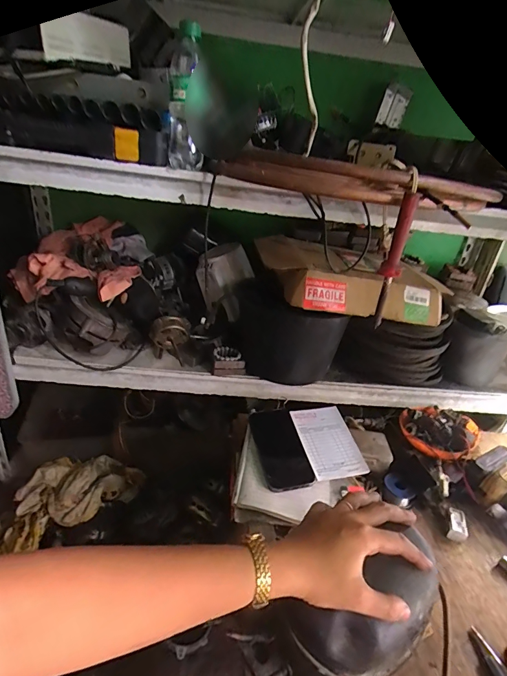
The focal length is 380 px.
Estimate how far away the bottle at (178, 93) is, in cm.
58.5
